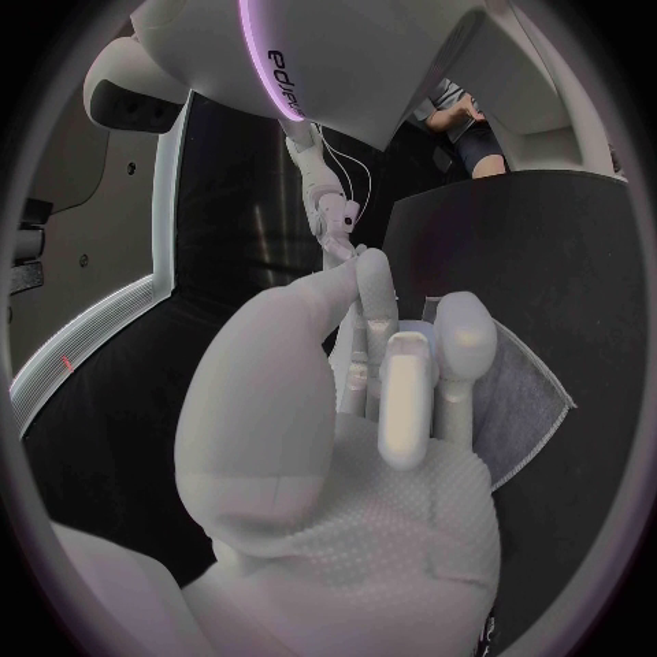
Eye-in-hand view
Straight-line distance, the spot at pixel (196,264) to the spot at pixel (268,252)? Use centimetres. Close to 66.1 centimetres.
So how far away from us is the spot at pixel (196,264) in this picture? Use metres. About 1.221 metres.
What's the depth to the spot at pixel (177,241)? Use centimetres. About 114.2 centimetres from the camera.
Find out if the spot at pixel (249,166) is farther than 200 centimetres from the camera no
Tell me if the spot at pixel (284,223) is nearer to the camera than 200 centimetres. yes
